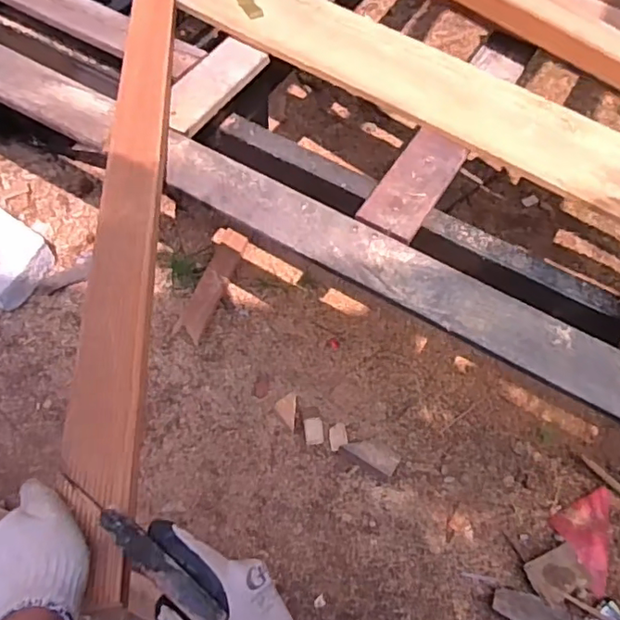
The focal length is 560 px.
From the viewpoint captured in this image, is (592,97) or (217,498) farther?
(592,97)

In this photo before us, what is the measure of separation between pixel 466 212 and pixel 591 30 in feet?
3.21

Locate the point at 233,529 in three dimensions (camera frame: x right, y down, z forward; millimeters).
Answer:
(-182, 522, 1314)

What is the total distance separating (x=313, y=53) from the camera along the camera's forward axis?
3.545 ft

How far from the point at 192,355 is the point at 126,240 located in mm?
854

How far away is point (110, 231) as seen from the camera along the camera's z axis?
743mm

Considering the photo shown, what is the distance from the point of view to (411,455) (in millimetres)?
1451

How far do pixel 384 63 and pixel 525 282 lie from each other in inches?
19.09

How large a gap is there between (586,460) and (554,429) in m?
0.11

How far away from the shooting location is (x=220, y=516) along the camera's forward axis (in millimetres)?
1328

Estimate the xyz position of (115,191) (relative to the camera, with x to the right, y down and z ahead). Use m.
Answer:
(-0.264, -0.160, 0.781)

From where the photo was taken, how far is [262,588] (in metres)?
0.42

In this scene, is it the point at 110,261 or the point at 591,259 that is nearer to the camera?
the point at 110,261

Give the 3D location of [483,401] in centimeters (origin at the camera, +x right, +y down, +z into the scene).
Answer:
(49.1, 26.0, 157.8)

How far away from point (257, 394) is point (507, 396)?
713mm

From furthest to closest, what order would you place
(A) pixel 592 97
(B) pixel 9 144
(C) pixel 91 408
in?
(A) pixel 592 97
(B) pixel 9 144
(C) pixel 91 408

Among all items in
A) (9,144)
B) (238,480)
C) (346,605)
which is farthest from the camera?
(9,144)

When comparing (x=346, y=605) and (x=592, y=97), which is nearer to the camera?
(x=346, y=605)

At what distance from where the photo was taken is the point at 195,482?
1373 millimetres

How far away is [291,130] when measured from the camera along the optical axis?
2170 millimetres

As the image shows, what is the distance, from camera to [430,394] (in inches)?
62.32

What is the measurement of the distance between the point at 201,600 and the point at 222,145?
2.839 ft

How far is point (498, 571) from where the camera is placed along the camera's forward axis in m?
1.30
